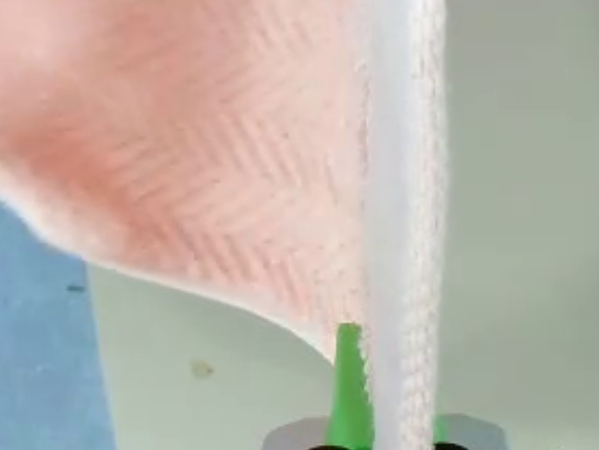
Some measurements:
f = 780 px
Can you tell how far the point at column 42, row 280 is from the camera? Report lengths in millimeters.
Estimated at 1842 millimeters.
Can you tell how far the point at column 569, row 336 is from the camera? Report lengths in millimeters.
Estimated at 537 millimeters.
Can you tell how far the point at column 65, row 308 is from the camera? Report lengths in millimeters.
Estimated at 1845 millimeters.
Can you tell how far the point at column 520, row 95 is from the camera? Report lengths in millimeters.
Estimated at 497 millimeters.
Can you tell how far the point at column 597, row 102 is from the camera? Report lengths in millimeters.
Estimated at 481 millimeters.
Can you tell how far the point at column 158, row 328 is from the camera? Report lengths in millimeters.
Estimated at 653 millimeters.
